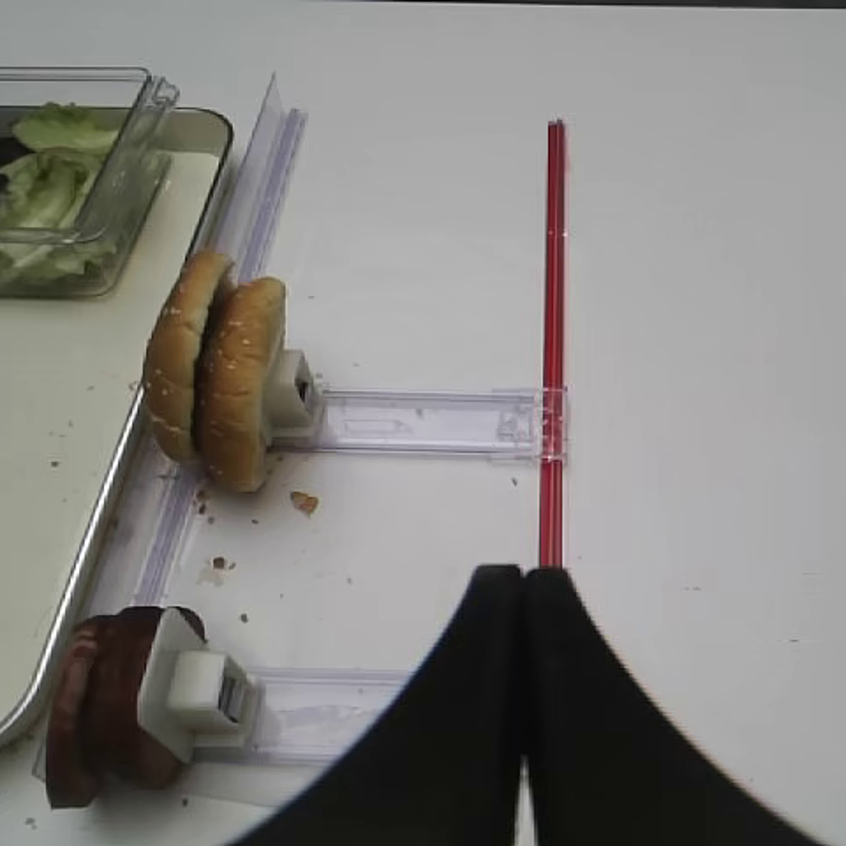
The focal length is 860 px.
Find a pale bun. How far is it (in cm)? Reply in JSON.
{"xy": [244, 344], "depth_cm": 32.9}
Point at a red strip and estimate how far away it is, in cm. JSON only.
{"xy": [557, 133], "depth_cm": 52.0}
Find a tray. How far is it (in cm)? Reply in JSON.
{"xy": [48, 371], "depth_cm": 40.9}
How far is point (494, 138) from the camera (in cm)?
51.9
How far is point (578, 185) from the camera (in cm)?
49.3
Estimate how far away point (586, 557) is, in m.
0.353
